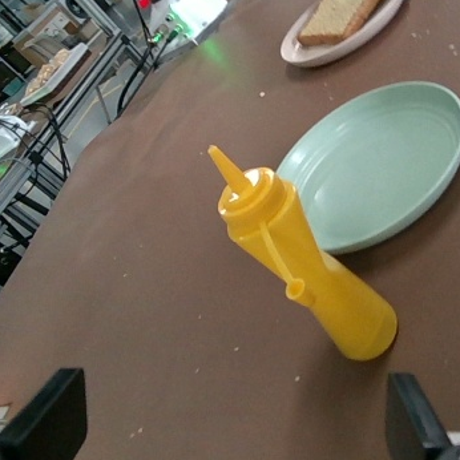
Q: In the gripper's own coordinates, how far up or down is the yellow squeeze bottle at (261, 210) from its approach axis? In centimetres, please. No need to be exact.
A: up by 4 cm
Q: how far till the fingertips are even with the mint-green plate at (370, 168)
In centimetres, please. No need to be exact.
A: 32 cm
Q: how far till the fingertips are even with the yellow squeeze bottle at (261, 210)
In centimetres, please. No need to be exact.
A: 11 cm
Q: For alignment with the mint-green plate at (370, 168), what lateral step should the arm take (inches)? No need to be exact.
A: right by 4 in
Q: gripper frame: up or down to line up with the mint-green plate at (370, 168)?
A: up
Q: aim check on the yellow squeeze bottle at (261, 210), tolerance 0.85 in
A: no
